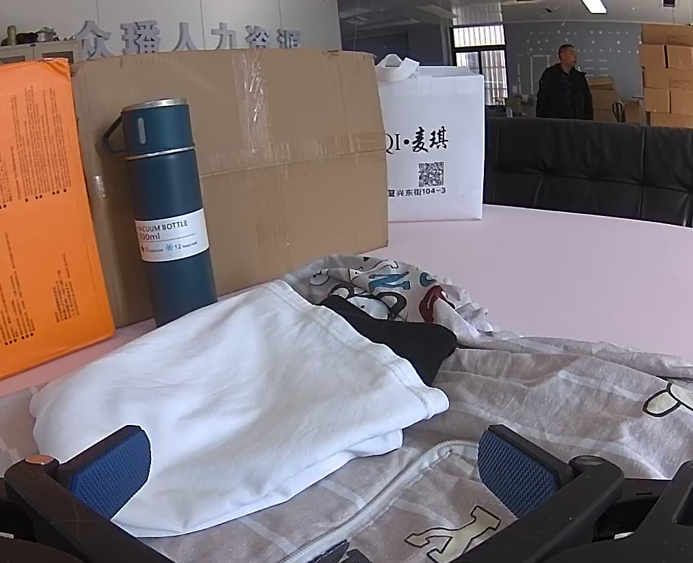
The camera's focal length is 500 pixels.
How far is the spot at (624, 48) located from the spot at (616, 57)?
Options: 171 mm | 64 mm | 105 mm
171 mm
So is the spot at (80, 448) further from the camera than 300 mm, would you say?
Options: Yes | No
No
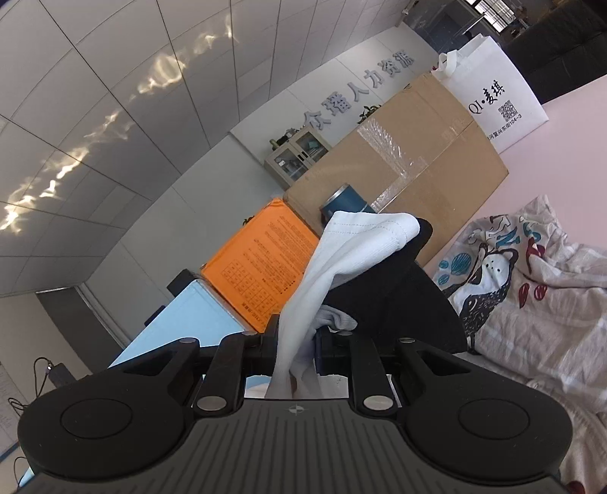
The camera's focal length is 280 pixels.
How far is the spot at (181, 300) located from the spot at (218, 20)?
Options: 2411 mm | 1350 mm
2411 mm
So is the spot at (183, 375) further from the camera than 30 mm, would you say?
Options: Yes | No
Yes
